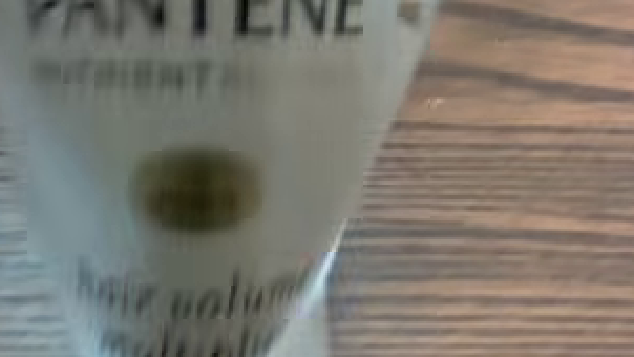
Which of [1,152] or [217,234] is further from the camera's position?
[1,152]

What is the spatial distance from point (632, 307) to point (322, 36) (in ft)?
0.37

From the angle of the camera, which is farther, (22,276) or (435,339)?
(435,339)

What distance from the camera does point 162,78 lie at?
6.5 cm

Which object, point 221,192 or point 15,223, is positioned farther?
point 15,223

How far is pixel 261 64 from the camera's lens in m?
0.07

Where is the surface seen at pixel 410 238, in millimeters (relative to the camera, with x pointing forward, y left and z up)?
(130, -17, -11)

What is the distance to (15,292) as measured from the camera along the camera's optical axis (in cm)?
11.8

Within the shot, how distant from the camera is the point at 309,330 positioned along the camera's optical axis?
0.14 m

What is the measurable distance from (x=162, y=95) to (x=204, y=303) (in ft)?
0.08

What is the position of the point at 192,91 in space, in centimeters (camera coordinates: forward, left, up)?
(6.6, 1.2, 0.8)

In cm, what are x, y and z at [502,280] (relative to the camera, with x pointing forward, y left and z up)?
(14.1, -3.7, -2.1)

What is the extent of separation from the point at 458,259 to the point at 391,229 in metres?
0.02

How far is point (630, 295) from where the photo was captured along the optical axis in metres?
0.15

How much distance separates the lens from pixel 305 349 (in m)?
0.14

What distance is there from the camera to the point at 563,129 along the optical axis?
0.12 m

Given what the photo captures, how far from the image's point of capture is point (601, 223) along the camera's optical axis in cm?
13.8

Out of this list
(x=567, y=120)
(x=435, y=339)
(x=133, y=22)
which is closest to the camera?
(x=133, y=22)

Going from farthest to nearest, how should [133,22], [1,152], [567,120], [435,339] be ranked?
[435,339] → [567,120] → [1,152] → [133,22]

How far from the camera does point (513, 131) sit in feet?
0.40
